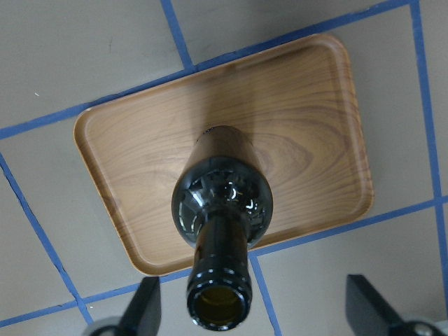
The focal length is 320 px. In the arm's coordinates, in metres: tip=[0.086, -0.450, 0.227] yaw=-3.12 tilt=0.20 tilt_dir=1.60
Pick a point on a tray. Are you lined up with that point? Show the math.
Tray: at (287, 94)
Going straight down, the gripper lands at: (251, 285)
Gap right in the image ≈ 0.056 m
Gap up in the image ≈ 0.075 m
Image right, in the arm's axes = (cos(yaw), sin(yaw)) = (cos(-3.12), sin(-3.12)) = (-1.000, -0.022)
Image up, in the arm's axes = (-sin(yaw), cos(yaw)) = (0.022, -1.000)
Move = gap right * image right + gap up * image up = 0.056 * (-1.000, -0.022) + 0.075 * (0.022, -1.000) = (-0.054, -0.076) m
New position = tip + move = (0.086, -0.450) + (-0.054, -0.076) = (0.032, -0.526) m
Length of the move = sqrt((-0.054)^2 + (-0.076)^2) = 0.093 m
Lined up (within 0.02 m)? 0.093 >= 0.02, so no
